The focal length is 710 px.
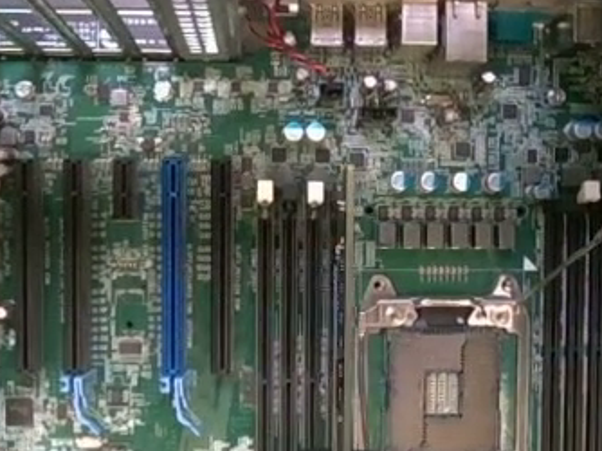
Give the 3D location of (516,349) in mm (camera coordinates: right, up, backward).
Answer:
(95, -54, -312)

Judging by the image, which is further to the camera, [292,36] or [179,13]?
[292,36]

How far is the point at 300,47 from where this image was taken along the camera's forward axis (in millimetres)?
306

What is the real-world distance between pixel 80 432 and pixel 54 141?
12.5 cm

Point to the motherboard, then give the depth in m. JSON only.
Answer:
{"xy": [125, 341], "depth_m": 0.301}

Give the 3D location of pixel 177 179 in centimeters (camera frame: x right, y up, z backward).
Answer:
(-5.1, 1.9, -29.5)

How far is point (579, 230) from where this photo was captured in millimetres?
311

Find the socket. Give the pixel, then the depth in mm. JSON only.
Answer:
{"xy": [440, 395], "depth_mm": 308}

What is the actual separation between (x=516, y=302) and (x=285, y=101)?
0.13 meters

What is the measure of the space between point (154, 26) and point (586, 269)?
0.682 ft

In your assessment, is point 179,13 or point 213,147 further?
point 213,147

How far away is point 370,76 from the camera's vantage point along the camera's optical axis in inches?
11.76

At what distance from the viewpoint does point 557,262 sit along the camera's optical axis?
31.2cm

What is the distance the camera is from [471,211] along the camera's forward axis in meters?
0.31

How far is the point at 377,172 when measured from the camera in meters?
0.31

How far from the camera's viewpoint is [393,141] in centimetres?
31.1

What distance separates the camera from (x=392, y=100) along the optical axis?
31.0 cm

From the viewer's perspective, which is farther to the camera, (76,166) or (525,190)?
(525,190)

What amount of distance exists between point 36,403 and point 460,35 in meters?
0.23
